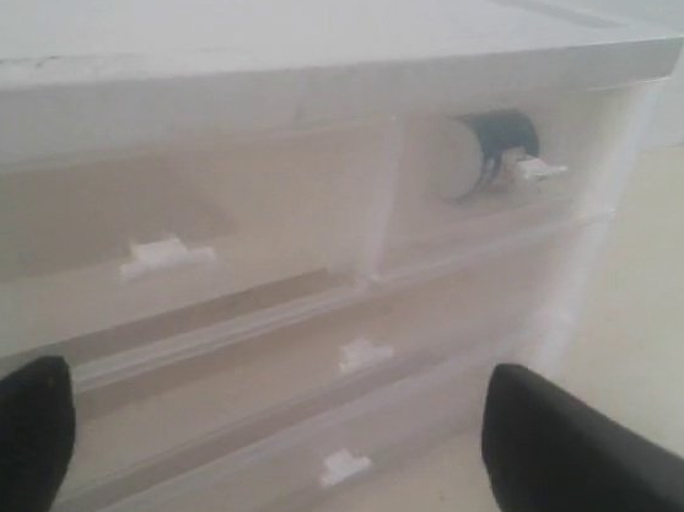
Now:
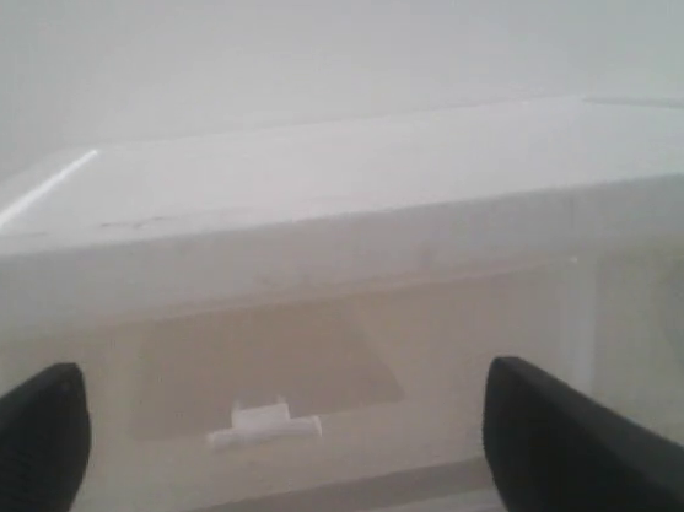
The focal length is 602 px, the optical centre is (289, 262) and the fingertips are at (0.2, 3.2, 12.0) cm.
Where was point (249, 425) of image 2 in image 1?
[152, 257]
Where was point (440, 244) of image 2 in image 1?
[310, 103]
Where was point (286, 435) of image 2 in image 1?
[186, 264]
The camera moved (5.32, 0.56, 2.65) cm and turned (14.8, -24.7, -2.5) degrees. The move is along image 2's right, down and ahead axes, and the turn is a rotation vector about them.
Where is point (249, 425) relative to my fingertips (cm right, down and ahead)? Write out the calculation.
In image 1: (152, 257)
Lens distortion: small
Corrected for the turn = (152, 257) rotated by (-14.8, 24.7, 2.5) degrees = (414, 418)
Shift in x = 414 - 249 = 165 px
Pixels from centre = 414 - 289 = 125 px
Depth = (focal length × move right - pixels from centre × move ahead) / shift = (602 × 5.32 - 125 × 2.65) / 165 = (3202.64 - 331.25) / 165 = 2871.39 / 165 = 17.4 cm
Right of the camera = (x - centre x) × depth / focal length = (249 - 289) × 17.4 / 602 = -1.2 cm
Down from the camera = (y - centre y) × depth / focal length = (425 - 262) × 17.4 / 602 = 4.7 cm
From the fingertips = (right, down, depth) - fingertips = (-1.2, 4.7, 17.4) - (0.2, 3.2, 12.0) = (-1.4, 1.5, 5.4) cm
Between the fingers? no
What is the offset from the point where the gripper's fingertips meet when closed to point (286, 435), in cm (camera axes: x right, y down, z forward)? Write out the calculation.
In image 1: (186, 264)
Lens distortion: small
Corrected for the turn = (186, 264) rotated by (-14.8, 24.7, 2.5) degrees = (449, 429)
Shift in x = 449 - 286 = 163 px
Pixels from centre = 449 - 289 = 160 px
Depth = (focal length × move right - pixels from centre × move ahead) / shift = (602 × 5.32 - 160 × 2.65) / 163 = (3202.64 - 424) / 163 = 2778.64 / 163 = 17.0 cm
Right of the camera = (x - centre x) × depth / focal length = (286 - 289) × 17.0 / 602 = -0.1 cm
Down from the camera = (y - centre y) × depth / focal length = (435 - 262) × 17.0 / 602 = 4.9 cm
From the fingertips = (right, down, depth) - fingertips = (-0.1, 4.9, 17.0) - (0.2, 3.2, 12.0) = (-0.3, 1.7, 5.0) cm
Between the fingers? no
